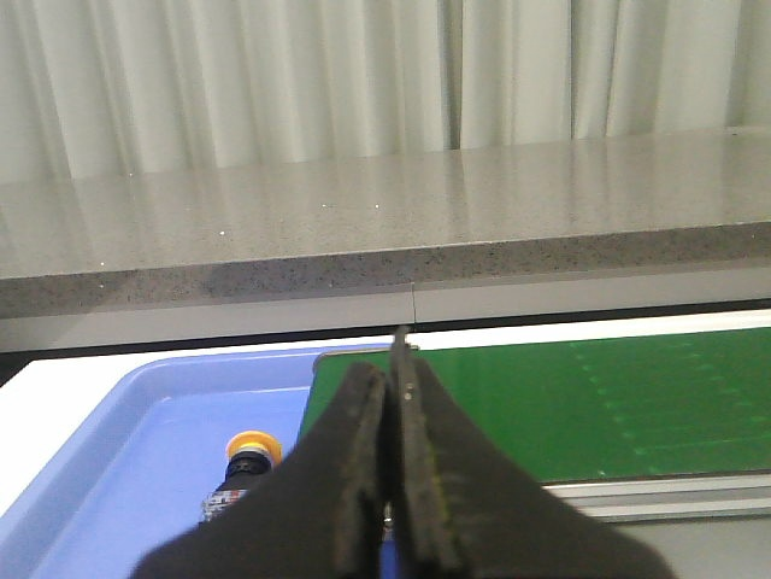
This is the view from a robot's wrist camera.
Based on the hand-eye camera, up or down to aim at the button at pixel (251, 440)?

down

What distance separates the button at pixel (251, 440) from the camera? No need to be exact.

41 cm

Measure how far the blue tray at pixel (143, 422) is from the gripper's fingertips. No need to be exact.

43 cm

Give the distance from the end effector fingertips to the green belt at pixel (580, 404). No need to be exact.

27 cm

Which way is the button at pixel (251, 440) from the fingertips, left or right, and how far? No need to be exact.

left: 9 cm

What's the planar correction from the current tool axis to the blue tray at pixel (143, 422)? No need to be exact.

left: 19 cm; down: 22 cm

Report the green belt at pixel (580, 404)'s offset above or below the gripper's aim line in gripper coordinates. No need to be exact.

down: 13 cm

